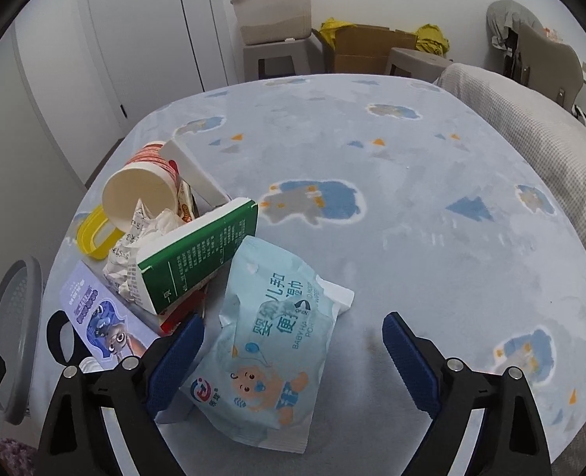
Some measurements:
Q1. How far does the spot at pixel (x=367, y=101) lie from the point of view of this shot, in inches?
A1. Its depth is about 12.9 inches.

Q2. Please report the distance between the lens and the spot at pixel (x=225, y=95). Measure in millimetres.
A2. Depth: 397 millimetres.

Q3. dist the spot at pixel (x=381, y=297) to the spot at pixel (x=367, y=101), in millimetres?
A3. Approximately 322 millimetres.

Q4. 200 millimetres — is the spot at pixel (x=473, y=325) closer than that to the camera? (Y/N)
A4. Y

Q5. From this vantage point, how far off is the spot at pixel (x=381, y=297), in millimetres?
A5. Its depth is about 145 millimetres.

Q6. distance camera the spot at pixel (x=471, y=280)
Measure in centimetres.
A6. 14.2 centimetres, roughly.

